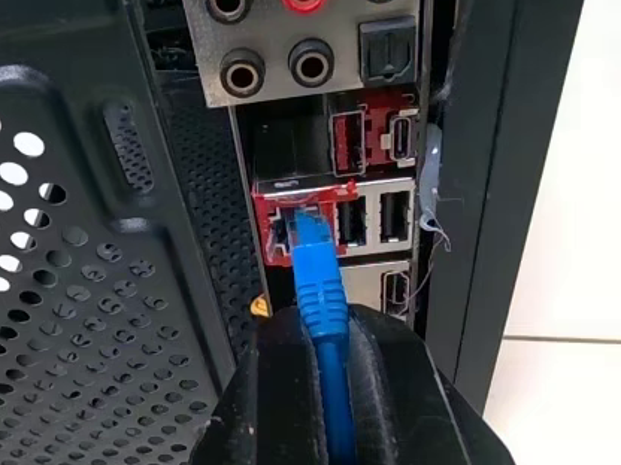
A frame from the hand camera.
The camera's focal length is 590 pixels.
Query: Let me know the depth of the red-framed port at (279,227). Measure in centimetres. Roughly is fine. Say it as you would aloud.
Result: thirteen centimetres
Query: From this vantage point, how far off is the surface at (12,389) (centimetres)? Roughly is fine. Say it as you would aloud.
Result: fifteen centimetres
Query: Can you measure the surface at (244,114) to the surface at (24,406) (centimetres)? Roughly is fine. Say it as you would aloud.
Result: ten centimetres
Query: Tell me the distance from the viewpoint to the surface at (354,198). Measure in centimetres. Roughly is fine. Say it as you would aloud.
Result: twelve centimetres
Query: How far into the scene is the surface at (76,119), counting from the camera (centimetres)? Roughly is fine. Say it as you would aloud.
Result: ten centimetres
